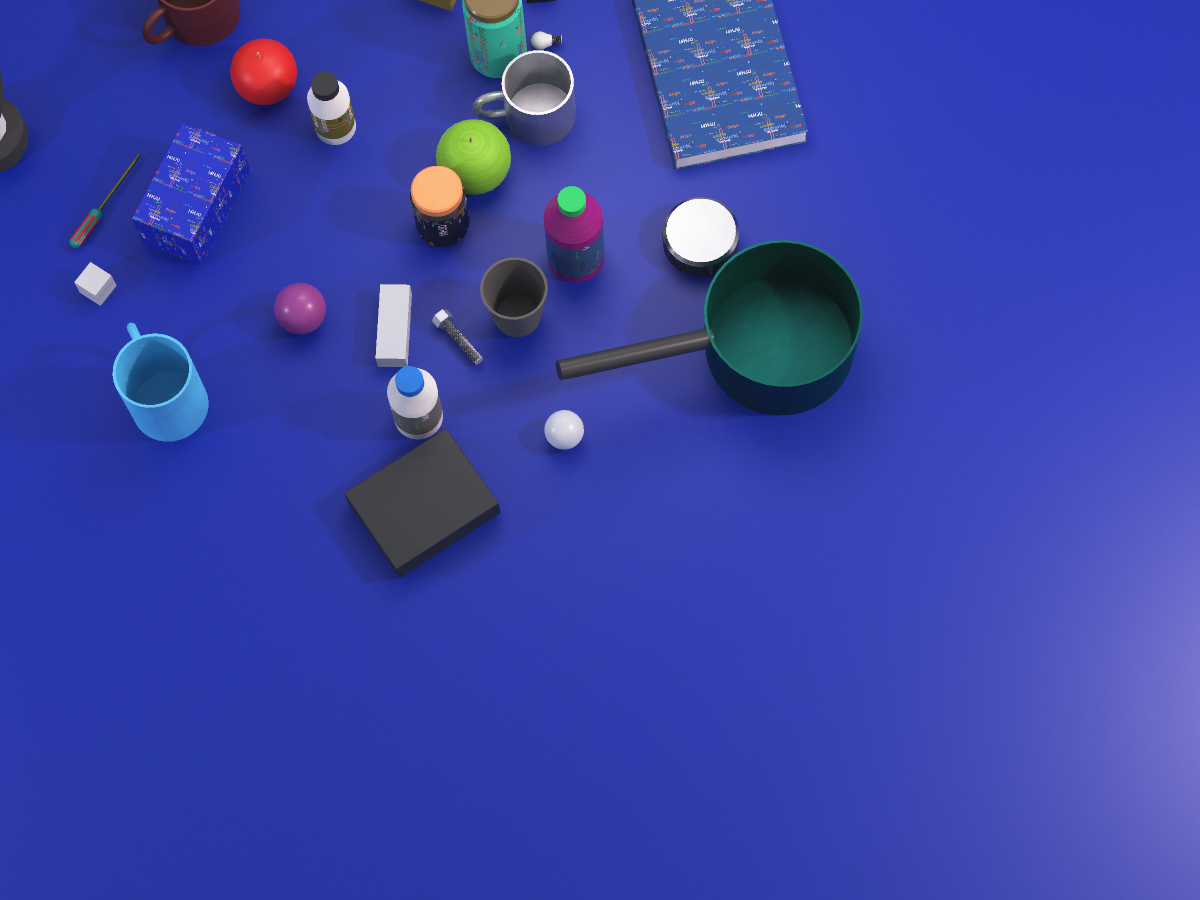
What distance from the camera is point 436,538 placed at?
2759 millimetres

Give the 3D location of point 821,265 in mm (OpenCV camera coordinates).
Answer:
(242, -201, 2824)

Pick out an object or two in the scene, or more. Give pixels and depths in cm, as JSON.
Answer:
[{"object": "ball", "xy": [300, 308], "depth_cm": 283.2}, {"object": "block", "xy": [95, 283], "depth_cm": 287.4}]

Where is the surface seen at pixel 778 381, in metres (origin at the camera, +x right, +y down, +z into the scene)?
(0.196, -0.075, 2.844)

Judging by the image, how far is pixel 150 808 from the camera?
270.6 cm

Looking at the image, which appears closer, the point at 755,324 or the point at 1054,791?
the point at 1054,791

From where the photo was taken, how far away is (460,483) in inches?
109.43

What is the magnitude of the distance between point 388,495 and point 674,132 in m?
0.532

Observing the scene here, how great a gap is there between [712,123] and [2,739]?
103.2 cm

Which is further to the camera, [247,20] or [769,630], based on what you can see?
[247,20]

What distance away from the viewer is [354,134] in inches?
116.57

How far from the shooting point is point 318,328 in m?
2.882

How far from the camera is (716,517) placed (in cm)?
279.8

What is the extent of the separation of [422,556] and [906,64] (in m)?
0.804

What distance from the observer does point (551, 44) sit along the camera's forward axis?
117.37 inches

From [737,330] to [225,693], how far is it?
684 millimetres

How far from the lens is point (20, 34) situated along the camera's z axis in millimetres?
3013
